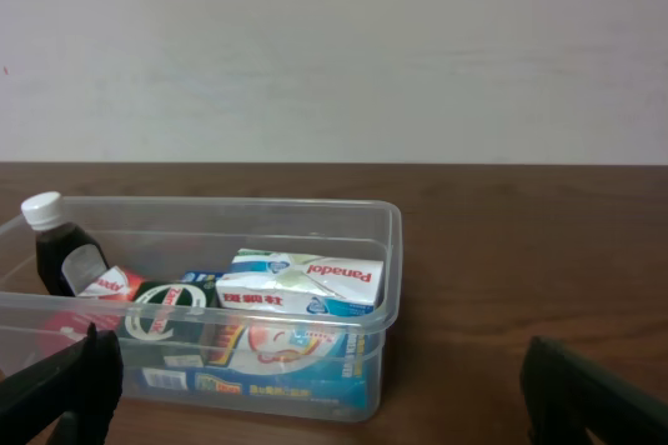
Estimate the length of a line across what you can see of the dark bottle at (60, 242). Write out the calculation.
True size ≈ 8.4 cm
Edges: (37, 196), (83, 287)
Size in the image = sqrt((83 - 37)^2 + (287 - 196)^2) = 102 px
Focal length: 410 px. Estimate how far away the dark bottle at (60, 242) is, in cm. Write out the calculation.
Depth = focal length * true size / size in the image = 410 * 8.4 / 102 = 33.8 cm
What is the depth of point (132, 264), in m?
0.377
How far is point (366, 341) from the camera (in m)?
0.226
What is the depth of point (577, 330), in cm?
31.0
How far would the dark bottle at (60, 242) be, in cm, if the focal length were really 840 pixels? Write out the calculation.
Depth = focal length * true size / size in the image = 840 * 8.4 / 102 = 69.2 cm
